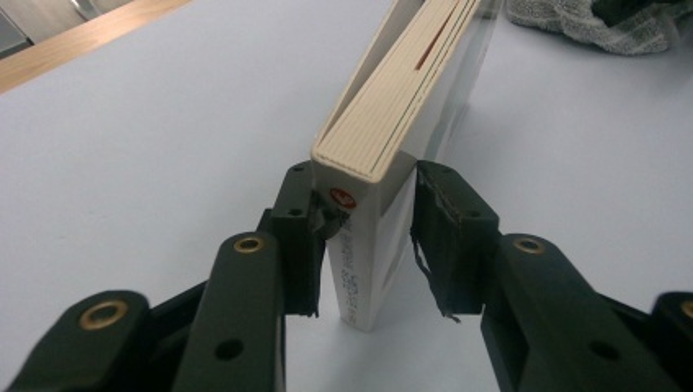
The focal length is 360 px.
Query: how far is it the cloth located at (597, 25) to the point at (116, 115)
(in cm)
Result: approximately 37.2 centimeters
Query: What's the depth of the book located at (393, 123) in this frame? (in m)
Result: approximately 0.080 meters
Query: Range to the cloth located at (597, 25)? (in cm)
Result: approximately 27.0 centimeters
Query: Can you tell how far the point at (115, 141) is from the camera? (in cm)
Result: approximately 24.8 centimeters
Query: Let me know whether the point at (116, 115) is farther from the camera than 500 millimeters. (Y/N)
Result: N
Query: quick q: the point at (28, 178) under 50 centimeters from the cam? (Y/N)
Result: Y
